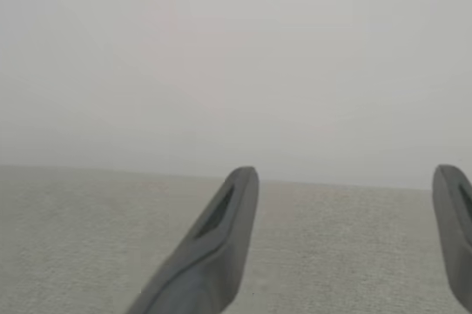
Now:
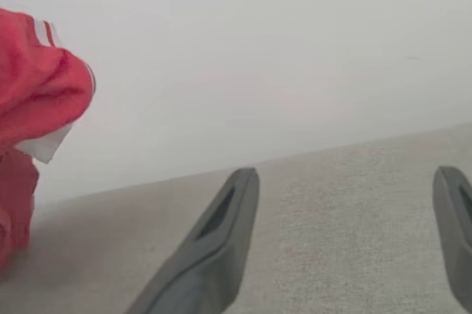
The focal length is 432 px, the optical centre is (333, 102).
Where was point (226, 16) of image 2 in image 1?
[250, 30]
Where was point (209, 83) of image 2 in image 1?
[217, 87]
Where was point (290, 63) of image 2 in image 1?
[299, 88]
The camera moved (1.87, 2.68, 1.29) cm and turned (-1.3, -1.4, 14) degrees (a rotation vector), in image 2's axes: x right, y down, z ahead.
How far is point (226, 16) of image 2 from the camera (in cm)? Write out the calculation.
Match in image 1: (250, 30)
Lens distortion: small
Corrected for the turn = (250, 30) rotated by (1.3, 1.4, -14) degrees = (244, 41)
Disparity in y = 41 - 16 = 25 px
Pixels from centre = 41 - 102 = -61 px
Depth = (focal length * move down - pixels from centre * move ahead) / disparity = (432 * 2.68 - (-61) * 1.29) / 25 = (1157.76 - (-78.69)) / 25 = 1236.45 / 25 = 49.5 cm
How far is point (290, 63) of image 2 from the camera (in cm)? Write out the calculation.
Match in image 1: (299, 88)
Lens distortion: small
Corrected for the turn = (299, 88) rotated by (1.3, 1.4, -14) degrees = (306, 86)
Disparity in y = 86 - 63 = 23 px
Pixels from centre = 86 - 102 = -16 px
Depth = (focal length * move down - pixels from centre * move ahead) / disparity = (432 * 2.68 - (-16) * 1.29) / 23 = (1157.76 - (-20.64)) / 23 = 1178.4 / 23 = 51.2 cm
